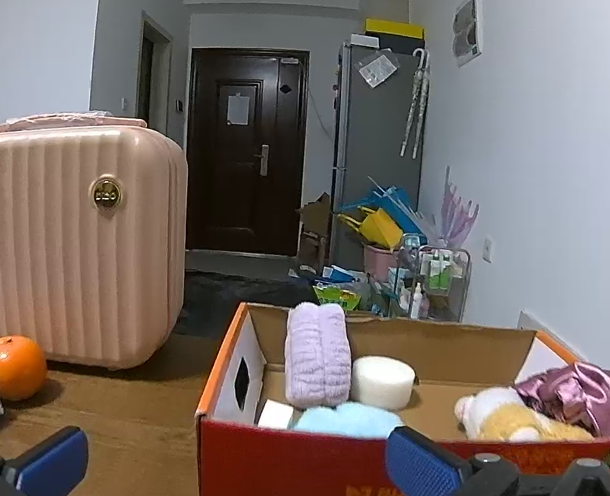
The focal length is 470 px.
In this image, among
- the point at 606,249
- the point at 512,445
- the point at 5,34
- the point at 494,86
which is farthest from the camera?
the point at 5,34

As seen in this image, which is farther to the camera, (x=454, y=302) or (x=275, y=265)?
(x=275, y=265)

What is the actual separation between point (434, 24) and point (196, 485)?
9.756ft

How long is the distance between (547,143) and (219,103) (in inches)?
148.11

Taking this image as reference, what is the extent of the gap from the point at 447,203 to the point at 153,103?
2.690 meters

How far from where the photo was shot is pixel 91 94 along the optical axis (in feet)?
7.843

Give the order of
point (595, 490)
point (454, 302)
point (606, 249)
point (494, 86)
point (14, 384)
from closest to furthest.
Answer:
point (595, 490) < point (14, 384) < point (606, 249) < point (494, 86) < point (454, 302)

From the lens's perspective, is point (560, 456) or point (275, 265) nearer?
point (560, 456)

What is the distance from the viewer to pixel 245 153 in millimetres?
4655

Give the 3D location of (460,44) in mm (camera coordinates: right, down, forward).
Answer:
(804, -1042, 2129)

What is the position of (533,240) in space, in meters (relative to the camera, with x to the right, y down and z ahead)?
(0.760, -0.048, 1.422)

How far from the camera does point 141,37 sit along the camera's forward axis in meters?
3.097

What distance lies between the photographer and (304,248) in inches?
182.64

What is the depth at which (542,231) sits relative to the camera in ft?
4.501

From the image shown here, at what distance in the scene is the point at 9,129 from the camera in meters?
0.436

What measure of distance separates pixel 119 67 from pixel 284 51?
211.1 centimetres

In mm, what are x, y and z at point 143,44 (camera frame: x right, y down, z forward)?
(-1221, -1679, 3359)

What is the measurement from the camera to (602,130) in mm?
1039

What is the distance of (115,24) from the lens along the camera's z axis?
2.591m

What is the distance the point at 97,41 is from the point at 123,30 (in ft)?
1.403

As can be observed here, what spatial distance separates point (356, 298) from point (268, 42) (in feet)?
9.844

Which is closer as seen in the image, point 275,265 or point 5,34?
point 5,34

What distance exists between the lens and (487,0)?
1.777 metres
